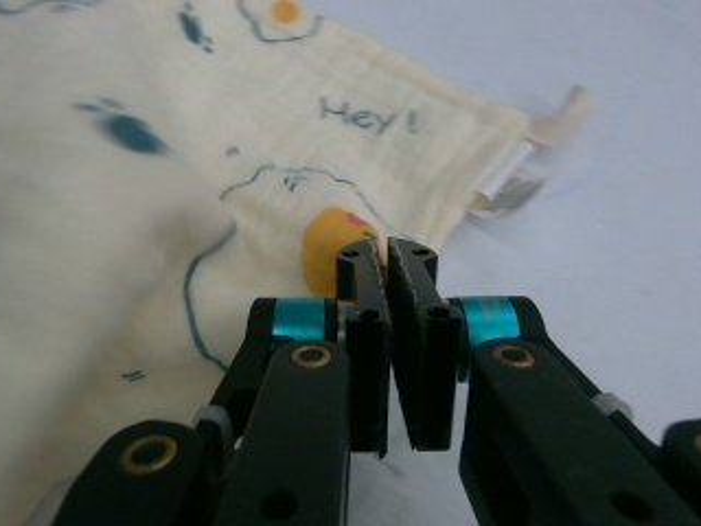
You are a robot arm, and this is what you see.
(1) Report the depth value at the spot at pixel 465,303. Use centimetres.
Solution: The camera is 8.4 cm from the spot at pixel 465,303.
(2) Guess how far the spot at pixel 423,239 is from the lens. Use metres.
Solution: The depth is 0.136 m.
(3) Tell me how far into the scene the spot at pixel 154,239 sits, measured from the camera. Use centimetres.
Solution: Approximately 10.1 cm.
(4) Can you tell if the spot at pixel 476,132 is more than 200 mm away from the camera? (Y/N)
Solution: N.
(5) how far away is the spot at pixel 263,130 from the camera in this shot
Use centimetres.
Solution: The spot at pixel 263,130 sits about 14.7 cm away.
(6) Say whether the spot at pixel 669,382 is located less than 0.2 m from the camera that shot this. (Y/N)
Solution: Y.
